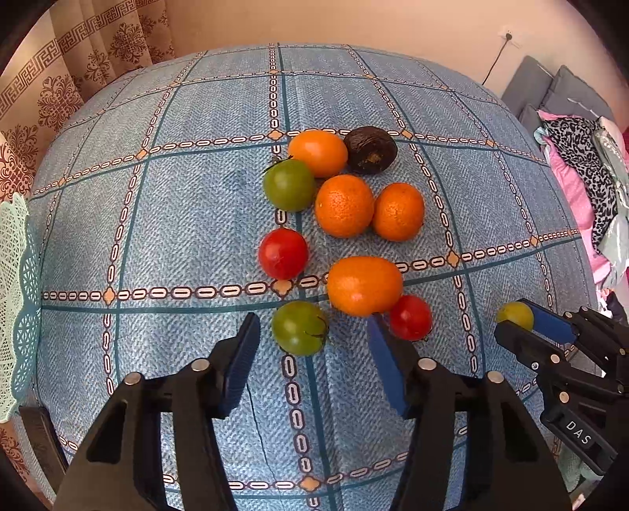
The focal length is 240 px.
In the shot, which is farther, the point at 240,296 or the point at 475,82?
the point at 475,82

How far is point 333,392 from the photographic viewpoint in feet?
0.407

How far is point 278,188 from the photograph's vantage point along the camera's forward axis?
0.141 m

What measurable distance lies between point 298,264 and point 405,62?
410 millimetres

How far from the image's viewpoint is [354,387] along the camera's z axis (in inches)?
4.95

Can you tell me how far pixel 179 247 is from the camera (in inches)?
5.61

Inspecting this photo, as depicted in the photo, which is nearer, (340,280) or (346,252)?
(340,280)

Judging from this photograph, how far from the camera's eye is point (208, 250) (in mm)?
145

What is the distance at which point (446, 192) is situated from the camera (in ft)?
0.597

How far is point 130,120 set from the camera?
0.183 metres

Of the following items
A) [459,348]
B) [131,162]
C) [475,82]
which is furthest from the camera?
[475,82]

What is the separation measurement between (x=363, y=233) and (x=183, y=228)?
123mm

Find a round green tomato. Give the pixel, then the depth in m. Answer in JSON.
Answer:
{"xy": [299, 327], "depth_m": 0.111}

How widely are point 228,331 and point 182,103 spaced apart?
0.777 ft

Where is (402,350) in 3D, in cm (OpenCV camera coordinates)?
(3.6, 3.6, 8.5)

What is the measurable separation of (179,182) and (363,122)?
0.571 ft

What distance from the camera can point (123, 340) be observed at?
114mm

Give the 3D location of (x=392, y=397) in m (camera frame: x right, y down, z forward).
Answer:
(0.029, 0.051, 0.073)
